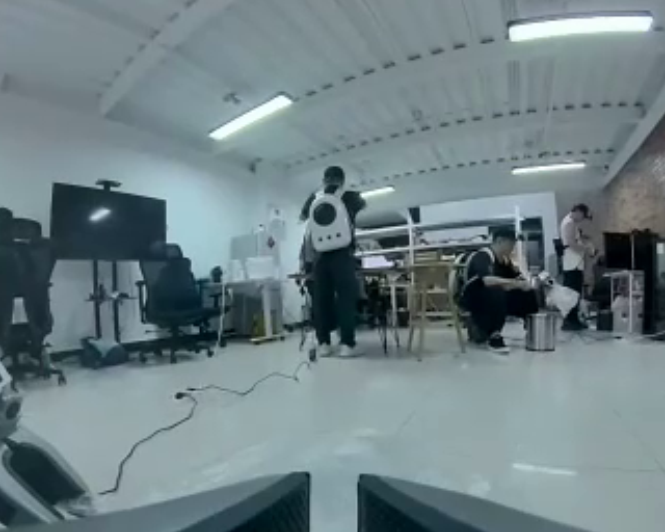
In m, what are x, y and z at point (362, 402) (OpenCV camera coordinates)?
(0.134, 0.599, 1.298)

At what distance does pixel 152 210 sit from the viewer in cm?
328.1

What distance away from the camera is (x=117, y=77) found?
9.149ft

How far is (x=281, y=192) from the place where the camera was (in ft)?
18.403

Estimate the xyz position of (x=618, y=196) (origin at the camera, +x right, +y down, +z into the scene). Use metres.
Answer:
(4.485, -1.320, 4.027)

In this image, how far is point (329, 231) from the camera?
8.229 ft

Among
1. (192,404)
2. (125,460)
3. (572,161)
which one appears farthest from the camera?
(572,161)

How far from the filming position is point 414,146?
466.6 cm

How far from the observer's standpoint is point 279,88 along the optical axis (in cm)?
349.1

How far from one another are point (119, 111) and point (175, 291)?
2.356 m

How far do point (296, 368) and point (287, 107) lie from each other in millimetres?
3230

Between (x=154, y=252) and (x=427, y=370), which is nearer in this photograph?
(x=427, y=370)

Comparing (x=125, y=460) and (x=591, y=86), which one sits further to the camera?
(x=591, y=86)

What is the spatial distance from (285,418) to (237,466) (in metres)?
0.387

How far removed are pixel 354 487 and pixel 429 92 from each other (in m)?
4.133

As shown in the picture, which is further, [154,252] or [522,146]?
[522,146]

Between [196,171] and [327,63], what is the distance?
231.8 centimetres

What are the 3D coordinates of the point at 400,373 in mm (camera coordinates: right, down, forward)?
(416, 645, 1813)

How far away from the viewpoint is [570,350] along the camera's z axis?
2121 millimetres

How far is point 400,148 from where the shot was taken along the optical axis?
15.530 ft

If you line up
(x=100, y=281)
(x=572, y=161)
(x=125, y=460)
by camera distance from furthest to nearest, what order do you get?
(x=572, y=161) → (x=100, y=281) → (x=125, y=460)

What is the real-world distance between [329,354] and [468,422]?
1694 mm

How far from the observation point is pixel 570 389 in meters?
1.208
